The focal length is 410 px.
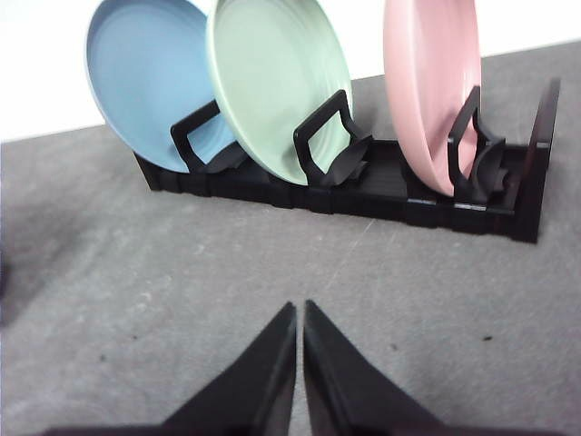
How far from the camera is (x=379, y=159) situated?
434 millimetres

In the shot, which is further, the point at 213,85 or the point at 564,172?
the point at 564,172

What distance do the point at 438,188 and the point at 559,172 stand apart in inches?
5.62

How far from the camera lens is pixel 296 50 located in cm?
42.0

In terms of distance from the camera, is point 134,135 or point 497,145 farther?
point 134,135

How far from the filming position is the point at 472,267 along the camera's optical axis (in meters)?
0.29

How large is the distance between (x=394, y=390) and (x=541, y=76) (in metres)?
0.59

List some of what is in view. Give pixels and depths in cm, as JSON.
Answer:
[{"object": "green plate", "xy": [272, 87], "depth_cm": 38.5}]

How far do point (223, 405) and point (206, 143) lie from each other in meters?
0.44

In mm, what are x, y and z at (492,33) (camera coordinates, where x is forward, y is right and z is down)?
(632, 297, -281)

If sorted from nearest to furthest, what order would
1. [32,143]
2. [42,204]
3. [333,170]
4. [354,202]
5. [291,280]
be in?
[291,280], [354,202], [333,170], [42,204], [32,143]

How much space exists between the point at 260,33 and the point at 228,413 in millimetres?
365

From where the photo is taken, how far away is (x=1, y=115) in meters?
0.77

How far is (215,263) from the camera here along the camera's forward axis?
1.138 feet

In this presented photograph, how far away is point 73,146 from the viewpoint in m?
0.68

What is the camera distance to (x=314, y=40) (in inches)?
17.07

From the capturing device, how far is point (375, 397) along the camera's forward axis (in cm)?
7.5

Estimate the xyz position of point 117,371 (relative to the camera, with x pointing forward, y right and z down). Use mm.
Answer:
(269, -118, 100)
